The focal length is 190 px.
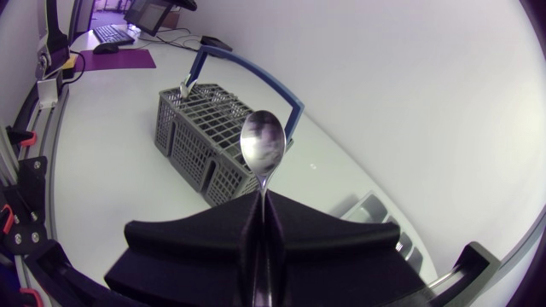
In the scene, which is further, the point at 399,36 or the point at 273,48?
the point at 273,48

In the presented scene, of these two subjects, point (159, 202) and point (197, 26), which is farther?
point (197, 26)

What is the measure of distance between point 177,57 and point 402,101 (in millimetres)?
956

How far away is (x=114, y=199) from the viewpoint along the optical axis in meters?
0.226

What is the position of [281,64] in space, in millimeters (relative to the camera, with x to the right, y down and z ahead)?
(80, -398, 916)

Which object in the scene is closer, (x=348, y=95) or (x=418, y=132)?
(x=418, y=132)

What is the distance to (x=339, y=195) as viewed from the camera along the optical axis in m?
0.495

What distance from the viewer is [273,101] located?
80.5 cm

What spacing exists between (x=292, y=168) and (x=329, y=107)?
1.330ft

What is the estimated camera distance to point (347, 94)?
28.01 inches

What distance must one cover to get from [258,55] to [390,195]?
0.960 m

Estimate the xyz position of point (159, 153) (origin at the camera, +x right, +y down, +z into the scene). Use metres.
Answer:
(-0.208, 0.019, 0.344)

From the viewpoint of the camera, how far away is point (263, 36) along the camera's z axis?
3.167 feet

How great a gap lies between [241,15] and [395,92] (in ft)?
3.370

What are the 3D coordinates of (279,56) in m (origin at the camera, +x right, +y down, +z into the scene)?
(0.072, -0.442, 0.915)

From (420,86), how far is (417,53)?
0.125 metres

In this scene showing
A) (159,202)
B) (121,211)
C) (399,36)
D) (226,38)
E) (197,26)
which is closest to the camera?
(121,211)

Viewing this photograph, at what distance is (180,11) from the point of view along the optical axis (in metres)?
1.731

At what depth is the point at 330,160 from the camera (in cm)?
62.5

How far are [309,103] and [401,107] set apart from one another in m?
0.406

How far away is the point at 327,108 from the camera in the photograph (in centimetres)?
78.7

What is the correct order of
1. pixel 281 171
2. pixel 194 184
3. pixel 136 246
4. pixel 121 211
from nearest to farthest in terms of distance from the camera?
pixel 136 246 < pixel 121 211 < pixel 194 184 < pixel 281 171

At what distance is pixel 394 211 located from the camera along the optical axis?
0.561 m
